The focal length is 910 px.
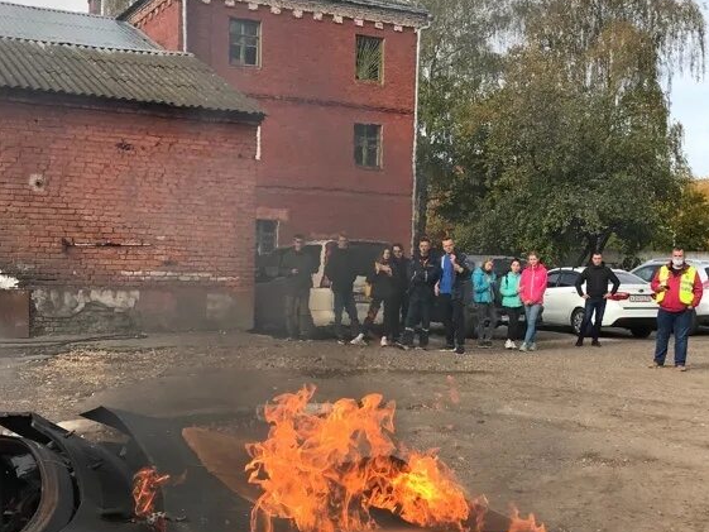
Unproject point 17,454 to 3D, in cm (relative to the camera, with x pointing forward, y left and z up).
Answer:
(312, 112, -63)

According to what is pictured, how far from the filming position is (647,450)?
731cm

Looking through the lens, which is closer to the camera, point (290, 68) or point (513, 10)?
point (290, 68)

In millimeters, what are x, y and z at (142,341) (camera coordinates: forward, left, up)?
(13374, 3032, -1102)

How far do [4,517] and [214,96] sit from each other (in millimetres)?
13071

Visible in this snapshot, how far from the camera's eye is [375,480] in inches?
118

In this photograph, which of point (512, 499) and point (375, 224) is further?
point (375, 224)

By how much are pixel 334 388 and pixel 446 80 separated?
25.8 meters

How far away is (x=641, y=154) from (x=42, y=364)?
21369mm

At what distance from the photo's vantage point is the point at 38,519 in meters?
2.37

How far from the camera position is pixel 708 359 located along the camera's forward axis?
42.9ft

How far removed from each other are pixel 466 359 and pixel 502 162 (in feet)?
56.1

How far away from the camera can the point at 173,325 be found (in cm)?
1500

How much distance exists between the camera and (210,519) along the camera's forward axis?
250 cm

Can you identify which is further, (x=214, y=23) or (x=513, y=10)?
(x=513, y=10)

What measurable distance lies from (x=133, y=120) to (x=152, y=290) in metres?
2.65

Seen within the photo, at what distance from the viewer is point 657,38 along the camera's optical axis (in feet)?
106

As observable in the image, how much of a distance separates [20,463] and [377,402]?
1.30 metres

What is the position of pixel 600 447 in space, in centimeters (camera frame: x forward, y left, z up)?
(737, -205, -152)

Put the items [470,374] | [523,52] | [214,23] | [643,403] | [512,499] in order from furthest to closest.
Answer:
[523,52] > [214,23] > [470,374] > [643,403] > [512,499]

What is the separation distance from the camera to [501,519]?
2883 millimetres

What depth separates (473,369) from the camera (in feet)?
38.1

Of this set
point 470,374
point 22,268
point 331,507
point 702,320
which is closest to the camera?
point 331,507
